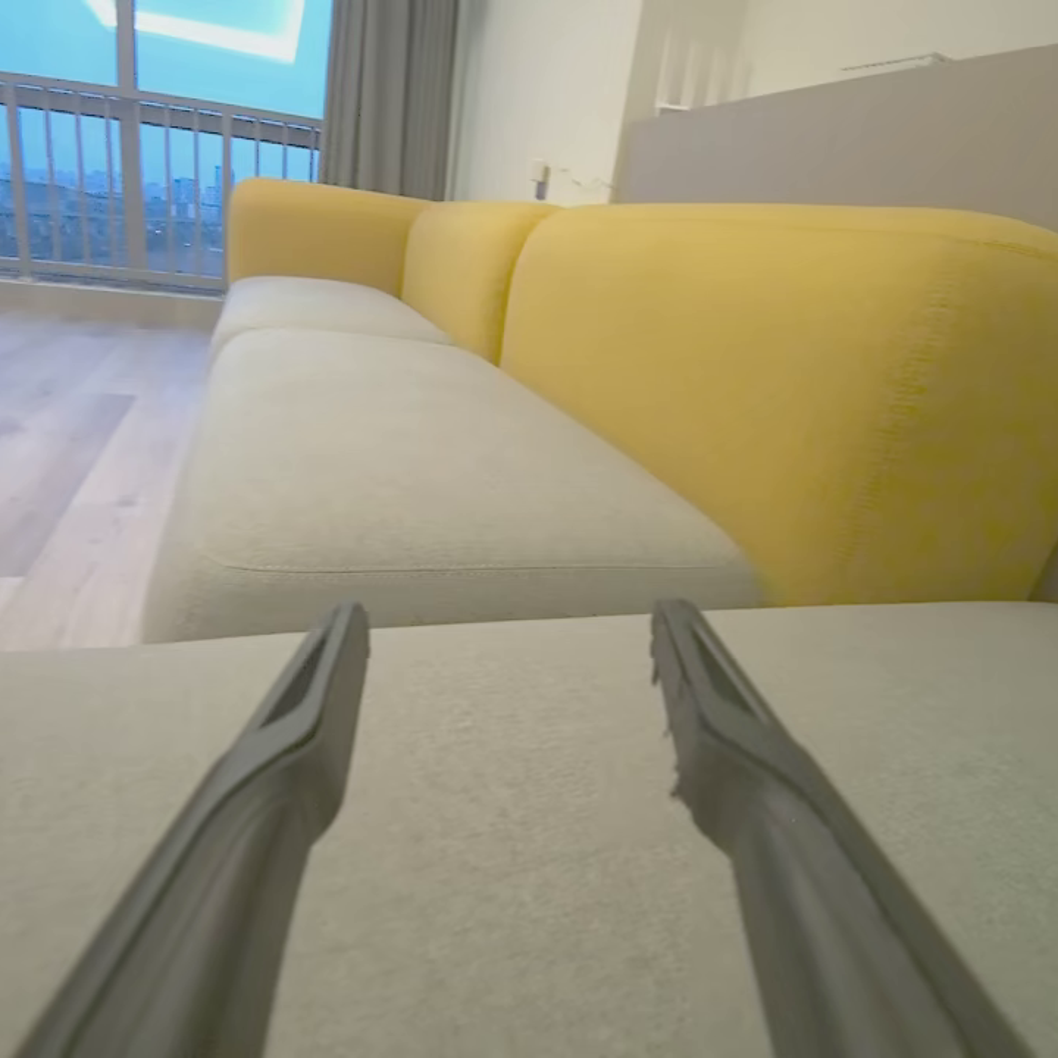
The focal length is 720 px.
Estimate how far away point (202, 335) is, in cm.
325.6
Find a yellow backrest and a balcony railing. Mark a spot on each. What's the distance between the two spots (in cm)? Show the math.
Yellow backrest: pixel (847, 365), depth ≈ 67.8 cm
Balcony railing: pixel (63, 178), depth ≈ 324.5 cm
Offset across the image ≈ 284.7 cm
Depth offset = 324.5 - 67.8 = 256.7 cm
Total distance = √(offset across the image² + depth offset²) = √(284.7² + 256.7²) = 383.3 cm
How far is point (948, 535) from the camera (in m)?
0.70
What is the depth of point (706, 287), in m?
0.90
